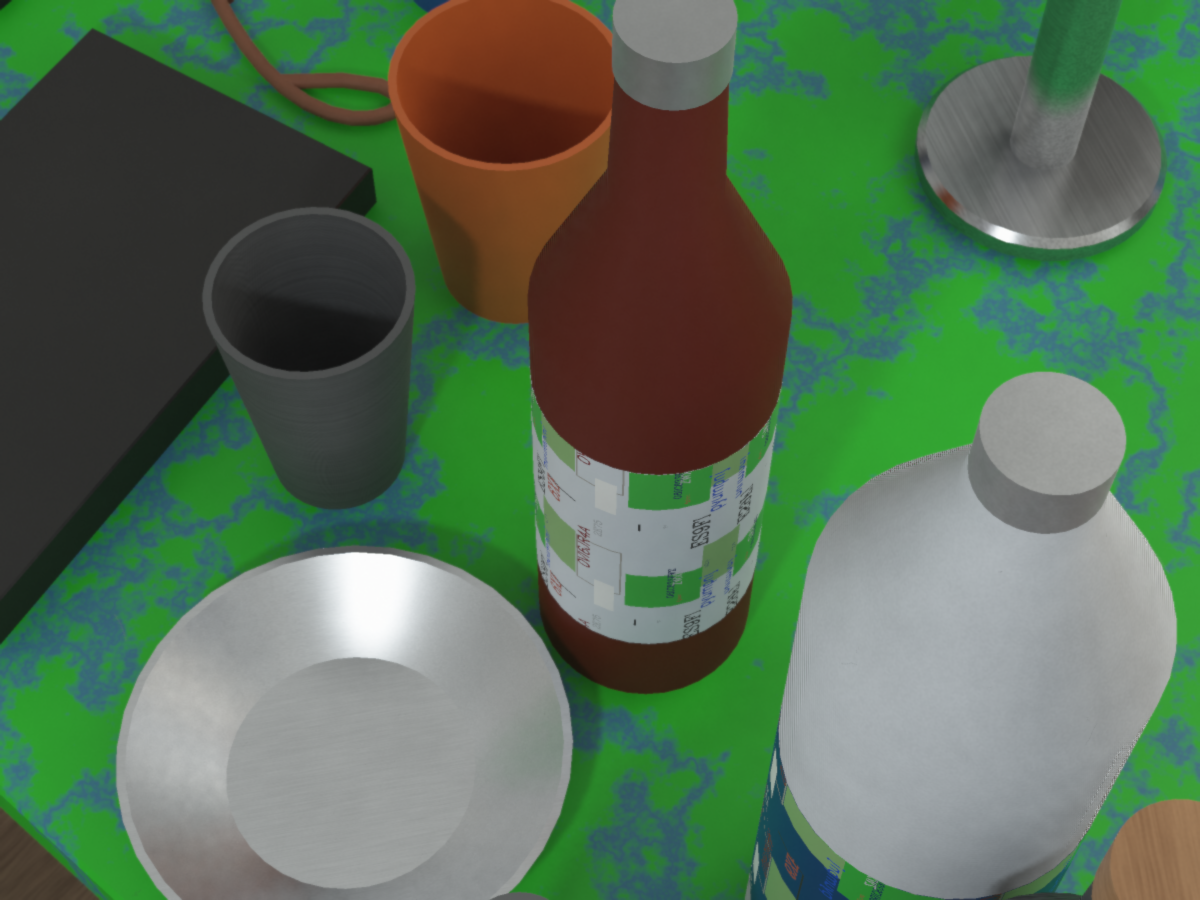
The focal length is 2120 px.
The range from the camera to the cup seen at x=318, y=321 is 76.9 centimetres.
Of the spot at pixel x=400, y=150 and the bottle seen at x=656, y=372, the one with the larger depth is the spot at pixel x=400, y=150.
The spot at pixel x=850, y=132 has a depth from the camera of 87.9 centimetres.
